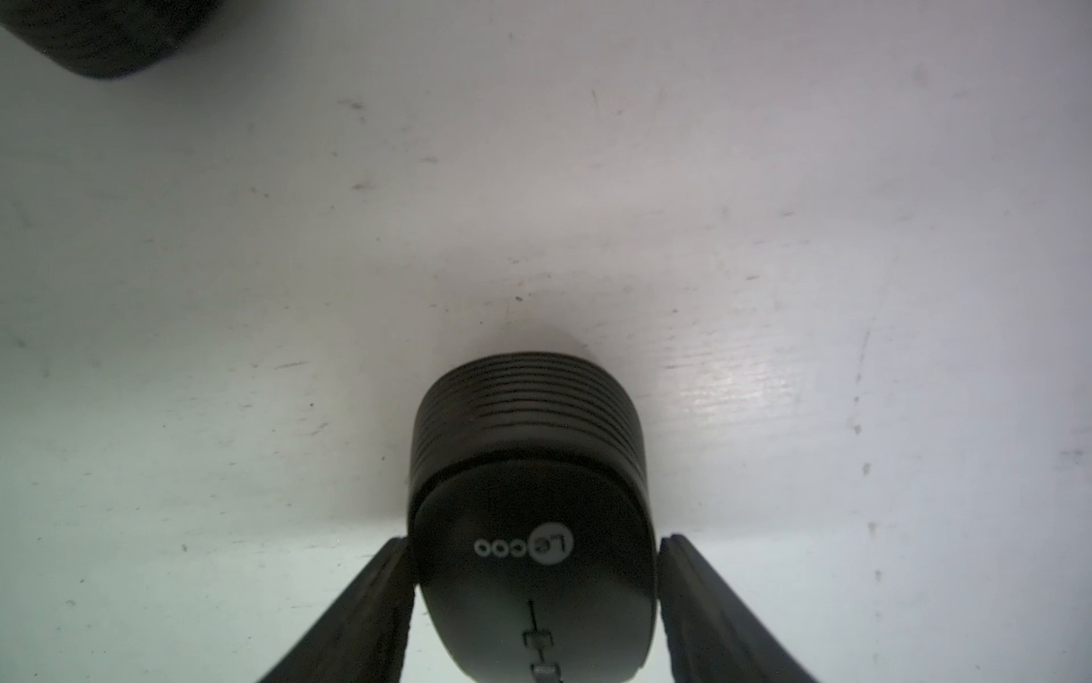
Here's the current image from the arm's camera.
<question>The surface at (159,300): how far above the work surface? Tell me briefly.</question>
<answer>Relative to the work surface, the height of the surface at (159,300) is 0 inches.</answer>
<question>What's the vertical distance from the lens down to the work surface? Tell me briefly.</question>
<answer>The camera is 4 inches above the work surface.</answer>
